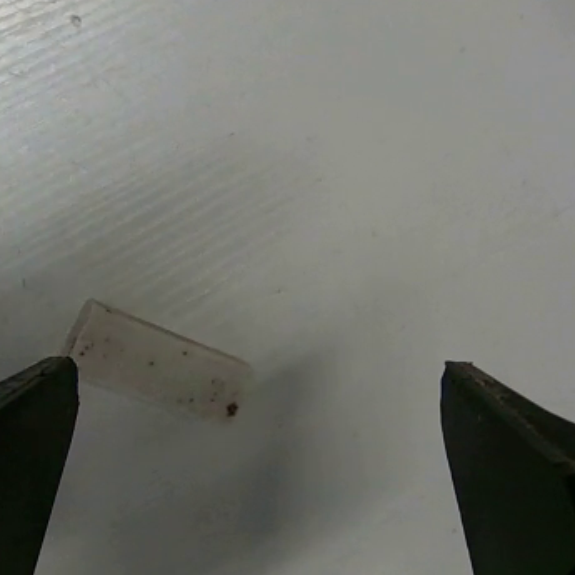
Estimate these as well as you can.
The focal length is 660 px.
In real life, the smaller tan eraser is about 2 inches long.
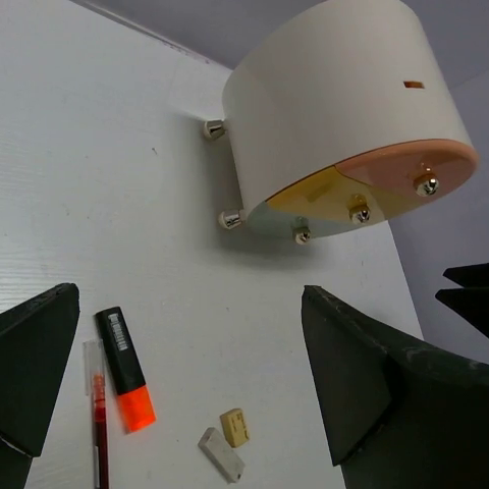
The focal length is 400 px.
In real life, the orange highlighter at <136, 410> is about 4 inches long.
